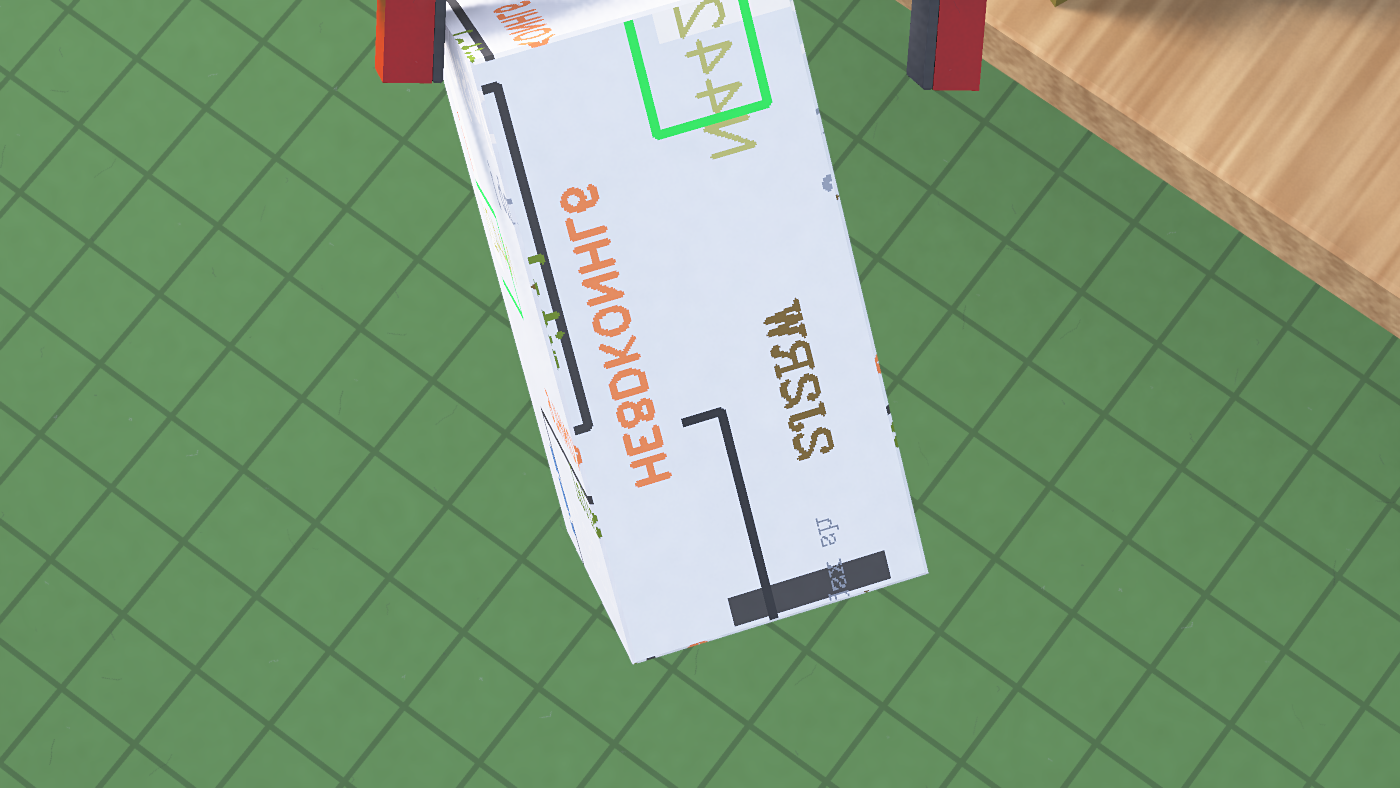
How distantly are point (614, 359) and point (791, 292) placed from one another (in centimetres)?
3.7

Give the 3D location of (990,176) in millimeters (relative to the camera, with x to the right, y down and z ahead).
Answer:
(153, -114, 1904)

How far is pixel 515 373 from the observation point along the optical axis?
1873mm

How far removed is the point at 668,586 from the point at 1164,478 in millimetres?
1163

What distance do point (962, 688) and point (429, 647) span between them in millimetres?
269

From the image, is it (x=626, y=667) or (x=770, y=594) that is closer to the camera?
(x=770, y=594)

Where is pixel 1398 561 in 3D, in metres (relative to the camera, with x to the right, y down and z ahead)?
(0.353, 0.085, 1.832)

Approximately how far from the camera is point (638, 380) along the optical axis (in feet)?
2.285

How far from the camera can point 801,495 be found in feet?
2.332

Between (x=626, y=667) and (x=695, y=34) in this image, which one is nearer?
(x=695, y=34)

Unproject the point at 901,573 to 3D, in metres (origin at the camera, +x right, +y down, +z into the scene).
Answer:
(0.040, 0.036, 0.720)

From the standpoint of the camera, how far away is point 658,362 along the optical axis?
0.696 metres

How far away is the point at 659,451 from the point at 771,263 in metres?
0.043

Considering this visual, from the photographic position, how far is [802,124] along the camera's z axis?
0.687 m

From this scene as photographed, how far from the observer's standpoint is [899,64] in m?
1.926

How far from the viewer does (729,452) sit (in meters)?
0.705

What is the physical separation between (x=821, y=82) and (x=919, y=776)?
379 mm

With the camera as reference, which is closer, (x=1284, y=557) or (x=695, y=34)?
(x=695, y=34)

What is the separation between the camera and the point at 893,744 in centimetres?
180.6

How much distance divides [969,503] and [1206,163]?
78.9 centimetres

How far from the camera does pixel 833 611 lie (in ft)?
5.999
